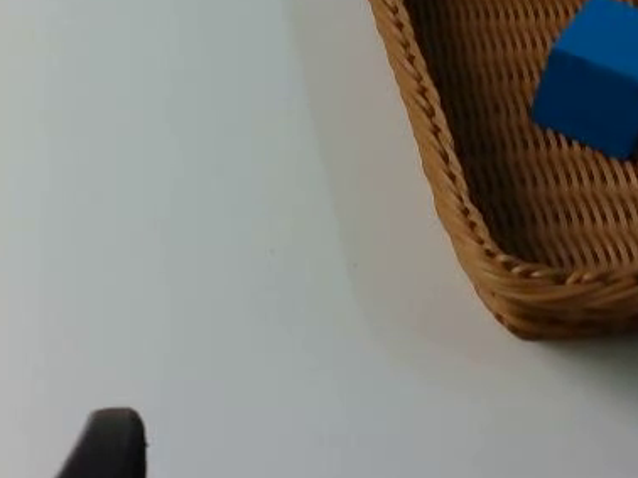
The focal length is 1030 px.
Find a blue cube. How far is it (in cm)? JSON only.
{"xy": [611, 71], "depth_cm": 49.3}
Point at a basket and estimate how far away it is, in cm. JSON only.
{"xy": [407, 46], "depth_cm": 51.6}
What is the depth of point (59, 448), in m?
0.440
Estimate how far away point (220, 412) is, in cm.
44.7
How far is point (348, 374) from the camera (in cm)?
45.6
